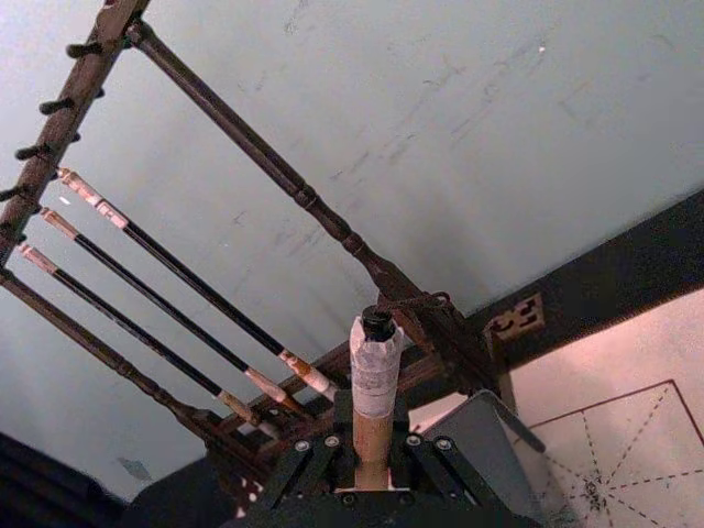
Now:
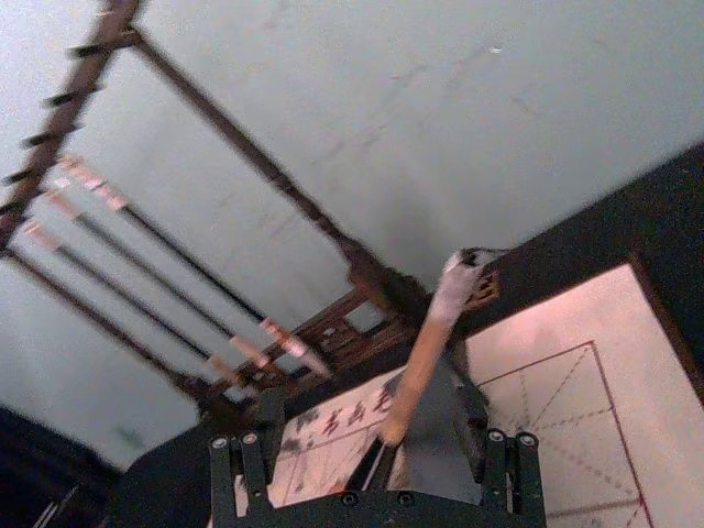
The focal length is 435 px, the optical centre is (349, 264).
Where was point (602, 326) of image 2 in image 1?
[684, 361]
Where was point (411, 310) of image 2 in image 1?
[450, 341]
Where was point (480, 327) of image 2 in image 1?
[525, 358]
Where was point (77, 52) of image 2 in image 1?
[75, 50]
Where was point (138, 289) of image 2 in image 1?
[144, 313]
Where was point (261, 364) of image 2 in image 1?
[277, 400]
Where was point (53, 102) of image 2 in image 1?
[50, 108]
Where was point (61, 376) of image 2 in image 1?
[63, 404]
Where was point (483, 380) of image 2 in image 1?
[534, 422]
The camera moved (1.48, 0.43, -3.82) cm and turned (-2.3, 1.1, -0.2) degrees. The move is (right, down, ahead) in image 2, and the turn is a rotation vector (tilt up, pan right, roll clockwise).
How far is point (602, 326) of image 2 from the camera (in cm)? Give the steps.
Match in image 1: (684, 361)
Lens distortion: small
Without the rotation = (684, 361) rotated by (2.3, -1.1, 0.2) degrees = (668, 343)
Shift in x = 668 - 602 = 66 px
Pixels from centre = 668 - 349 = 319 px
Depth = (focal length · move right - pixels from centre · move ahead) / shift = (435 · 1.48 - 319 · (-3.82)) / 66 = (643.8 - (-1218.58)) / 66 = 1862.38 / 66 = 28.2 cm
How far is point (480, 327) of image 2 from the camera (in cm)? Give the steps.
Match in image 1: (525, 358)
Lens distortion: small
Without the rotation = (525, 358) rotated by (2.3, -1.1, 0.2) degrees = (514, 340)
Shift in x = 514 - 480 = 34 px
Pixels from centre = 514 - 349 = 165 px
Depth = (focal length · move right - pixels from centre · move ahead) / shift = (435 · 1.48 - 165 · (-3.82)) / 34 = (643.8 - (-630.3)) / 34 = 1274.1 / 34 = 37.5 cm
